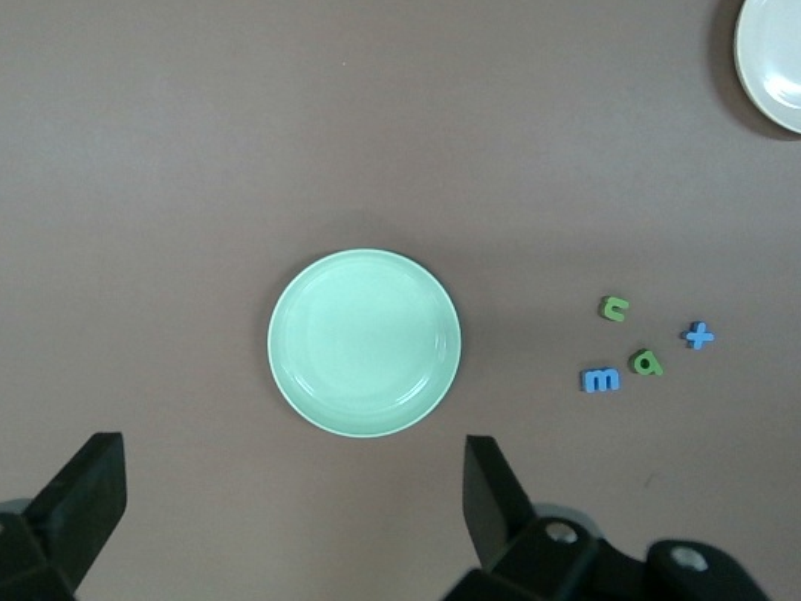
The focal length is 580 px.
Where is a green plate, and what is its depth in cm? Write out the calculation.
Location: (363, 326)
Edges: (268, 343), (459, 343)
Size in the image = 459 - 268 = 191 px
Real size ≈ 19.9 cm
Depth = focal length × real size / size in the image = 580 × 19.9 / 191 = 60.4 cm
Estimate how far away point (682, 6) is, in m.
0.593
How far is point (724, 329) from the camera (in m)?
0.629
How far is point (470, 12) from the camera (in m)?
0.590
